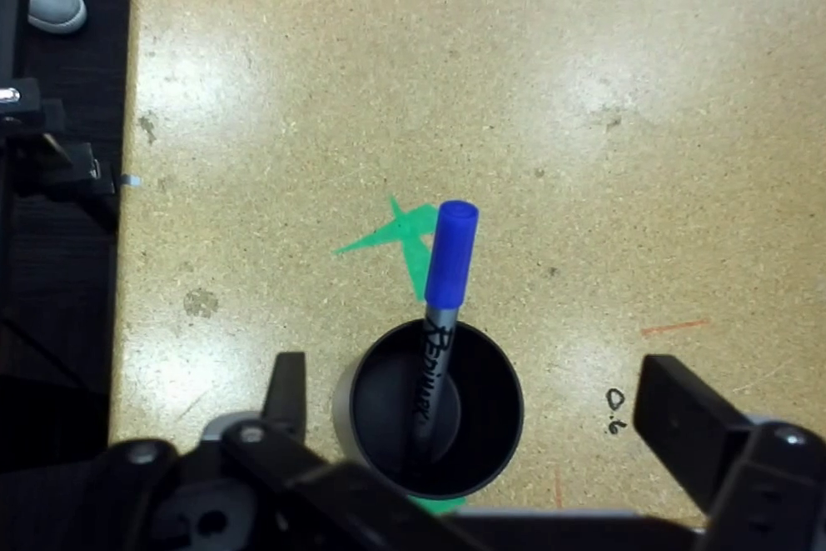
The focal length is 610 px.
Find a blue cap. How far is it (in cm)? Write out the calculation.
Pixel: (459, 213)
Opposite edges: (442, 308), (460, 200)
Size in pixels = √((460 − 442)² + (308 − 200)²) = 109 px
Actual size ≈ 4.4 cm
Distance = focal length × actual size / size in pixels = 610 × 4.4 / 109 = 24.6 cm
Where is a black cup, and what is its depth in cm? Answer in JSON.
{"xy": [481, 401], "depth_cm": 31.1}
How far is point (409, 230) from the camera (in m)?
0.402
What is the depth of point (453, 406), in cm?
32.0
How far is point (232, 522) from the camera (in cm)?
11.5
